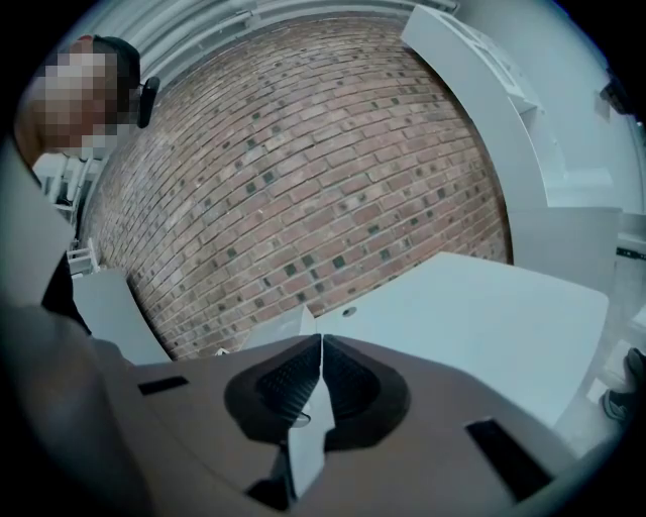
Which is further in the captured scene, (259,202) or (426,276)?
(259,202)

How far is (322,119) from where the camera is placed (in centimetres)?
47.9

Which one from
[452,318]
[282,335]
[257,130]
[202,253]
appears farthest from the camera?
[202,253]

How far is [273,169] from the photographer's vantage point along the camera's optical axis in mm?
508

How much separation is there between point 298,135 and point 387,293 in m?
0.685

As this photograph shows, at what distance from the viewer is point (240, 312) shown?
59.9 cm

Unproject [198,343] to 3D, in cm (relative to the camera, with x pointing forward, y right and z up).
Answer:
(62.8, -70.6, -47.6)

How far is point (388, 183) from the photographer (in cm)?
53.0

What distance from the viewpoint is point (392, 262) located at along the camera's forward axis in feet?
1.902

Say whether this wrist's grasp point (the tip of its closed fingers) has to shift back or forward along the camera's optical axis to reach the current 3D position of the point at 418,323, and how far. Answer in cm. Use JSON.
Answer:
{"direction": "forward", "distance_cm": 21.9}

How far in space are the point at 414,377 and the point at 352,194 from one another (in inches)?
22.23

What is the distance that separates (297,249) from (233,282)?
30.8cm

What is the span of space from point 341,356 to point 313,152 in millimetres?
621

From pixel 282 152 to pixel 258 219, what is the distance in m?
0.271

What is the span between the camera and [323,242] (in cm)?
56.0

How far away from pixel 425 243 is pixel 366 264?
0.892 feet

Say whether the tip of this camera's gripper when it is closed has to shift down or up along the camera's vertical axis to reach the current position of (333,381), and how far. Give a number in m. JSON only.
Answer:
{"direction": "down", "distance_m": 0.032}

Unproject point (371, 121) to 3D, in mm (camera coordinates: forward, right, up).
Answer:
(483, 188, 556)

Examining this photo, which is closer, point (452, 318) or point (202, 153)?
point (452, 318)

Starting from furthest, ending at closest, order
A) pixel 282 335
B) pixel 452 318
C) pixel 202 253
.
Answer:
pixel 202 253 → pixel 282 335 → pixel 452 318

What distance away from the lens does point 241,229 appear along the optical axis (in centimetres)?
54.1

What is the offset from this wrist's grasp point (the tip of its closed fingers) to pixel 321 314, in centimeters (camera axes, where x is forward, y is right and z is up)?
(50.1, -1.1, -18.2)

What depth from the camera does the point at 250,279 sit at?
1.888 feet

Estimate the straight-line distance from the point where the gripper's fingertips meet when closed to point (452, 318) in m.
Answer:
0.354

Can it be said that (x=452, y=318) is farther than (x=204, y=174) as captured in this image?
No

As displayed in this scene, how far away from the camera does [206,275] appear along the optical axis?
567mm

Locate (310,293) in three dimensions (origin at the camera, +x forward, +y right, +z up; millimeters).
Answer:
(591, -61, -141)
